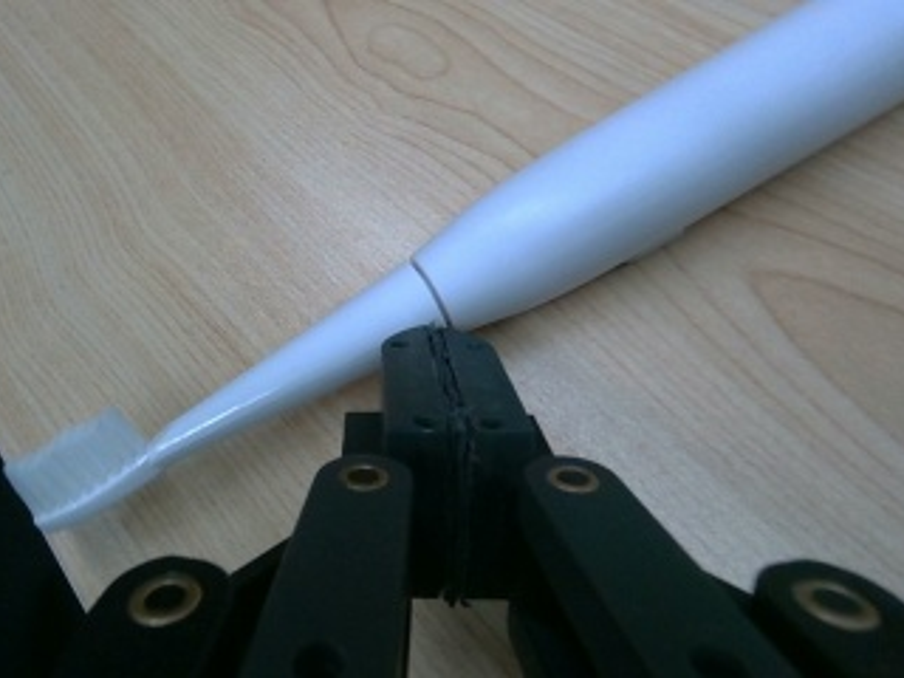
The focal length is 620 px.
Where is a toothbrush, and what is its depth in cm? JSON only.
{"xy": [815, 74], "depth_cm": 10.8}
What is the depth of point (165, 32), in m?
0.172
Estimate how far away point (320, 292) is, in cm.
13.0
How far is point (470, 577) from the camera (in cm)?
7.7
